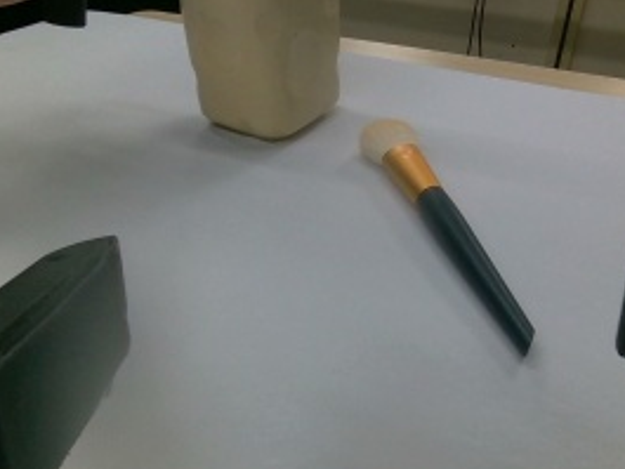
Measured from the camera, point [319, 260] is 24.4cm away.
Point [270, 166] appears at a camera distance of 31.7cm.
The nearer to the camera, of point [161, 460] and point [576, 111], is point [161, 460].
